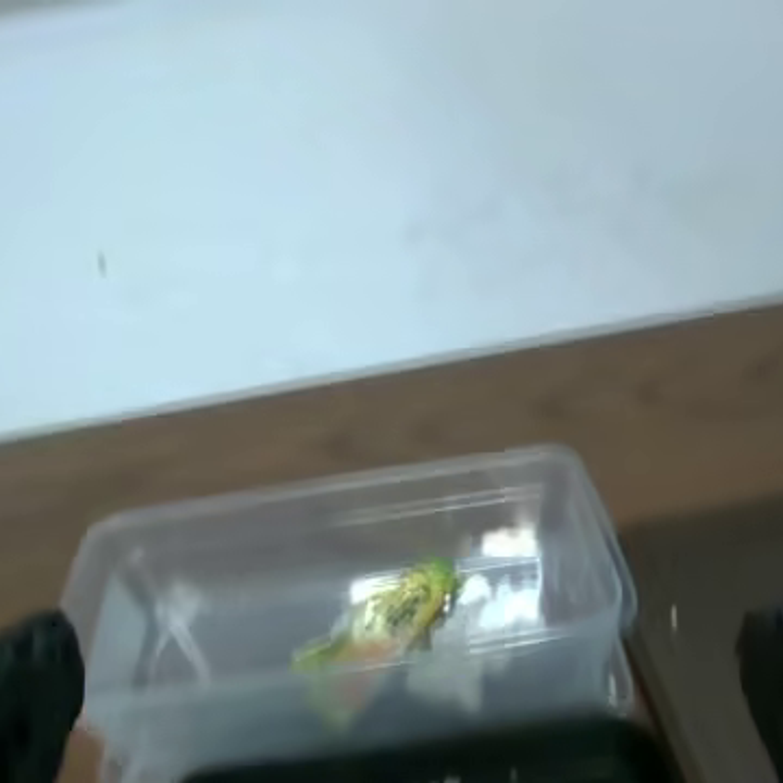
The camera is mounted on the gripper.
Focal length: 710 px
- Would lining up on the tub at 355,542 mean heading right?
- no
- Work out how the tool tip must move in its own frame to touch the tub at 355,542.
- left by 3.5 centimetres; down by 23.9 centimetres; forward by 32.6 centimetres
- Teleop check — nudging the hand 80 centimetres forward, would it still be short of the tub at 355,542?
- no
